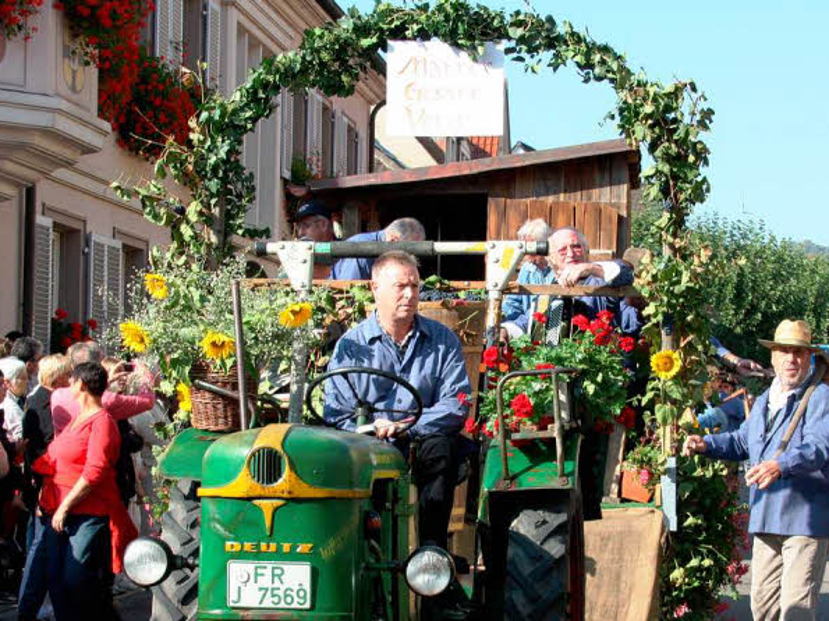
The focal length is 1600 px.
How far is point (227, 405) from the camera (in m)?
6.133
